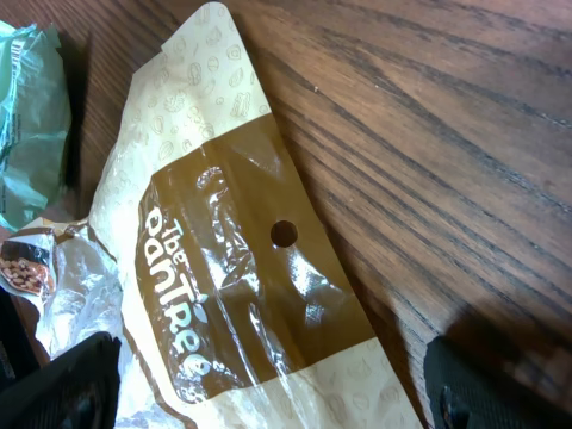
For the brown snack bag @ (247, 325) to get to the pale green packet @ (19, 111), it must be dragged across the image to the left.
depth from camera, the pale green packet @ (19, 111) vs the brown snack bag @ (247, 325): farther
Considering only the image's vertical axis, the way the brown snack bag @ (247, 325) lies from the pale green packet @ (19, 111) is down.
